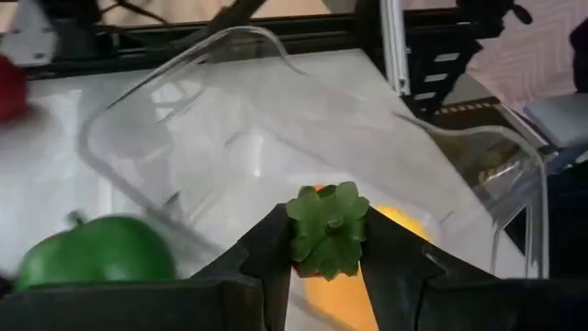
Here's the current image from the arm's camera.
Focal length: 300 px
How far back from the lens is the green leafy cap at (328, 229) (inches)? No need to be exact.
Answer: 4 in
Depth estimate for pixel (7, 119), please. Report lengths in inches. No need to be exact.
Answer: 11 in
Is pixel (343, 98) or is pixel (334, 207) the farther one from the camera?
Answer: pixel (343, 98)
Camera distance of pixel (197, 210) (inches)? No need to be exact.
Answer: 10 in
